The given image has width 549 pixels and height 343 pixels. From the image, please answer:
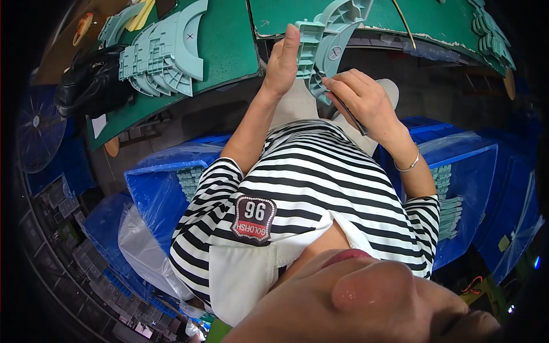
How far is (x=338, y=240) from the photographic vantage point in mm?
206

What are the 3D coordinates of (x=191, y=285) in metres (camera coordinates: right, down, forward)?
(-0.098, 0.122, 0.147)

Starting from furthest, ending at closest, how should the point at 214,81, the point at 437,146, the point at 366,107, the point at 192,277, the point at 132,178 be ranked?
the point at 132,178
the point at 437,146
the point at 214,81
the point at 366,107
the point at 192,277

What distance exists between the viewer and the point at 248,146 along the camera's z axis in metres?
0.332

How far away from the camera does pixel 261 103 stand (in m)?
0.261

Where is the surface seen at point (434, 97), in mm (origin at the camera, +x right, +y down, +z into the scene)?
(1102, -549, 803)

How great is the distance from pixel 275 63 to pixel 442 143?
0.653 meters

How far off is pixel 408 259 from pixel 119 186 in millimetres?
2399

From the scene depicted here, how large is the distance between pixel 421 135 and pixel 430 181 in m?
0.569

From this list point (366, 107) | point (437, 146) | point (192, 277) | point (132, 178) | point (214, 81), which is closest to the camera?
point (192, 277)

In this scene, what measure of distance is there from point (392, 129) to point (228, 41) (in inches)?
15.49

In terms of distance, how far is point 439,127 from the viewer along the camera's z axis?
60.0 cm

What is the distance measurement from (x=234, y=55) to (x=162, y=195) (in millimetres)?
788

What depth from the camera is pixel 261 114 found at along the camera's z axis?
0.280 meters

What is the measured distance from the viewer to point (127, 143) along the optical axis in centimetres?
112.6

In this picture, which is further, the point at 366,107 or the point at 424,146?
the point at 424,146

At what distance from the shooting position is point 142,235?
114.7 centimetres

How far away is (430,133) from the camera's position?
23.90 inches

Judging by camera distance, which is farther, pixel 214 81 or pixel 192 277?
pixel 214 81

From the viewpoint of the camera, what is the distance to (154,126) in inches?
48.92

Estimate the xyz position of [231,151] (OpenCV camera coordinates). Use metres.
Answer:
(-0.098, -0.044, 0.334)

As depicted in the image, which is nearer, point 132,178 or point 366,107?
point 366,107

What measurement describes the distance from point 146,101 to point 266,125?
0.433 m
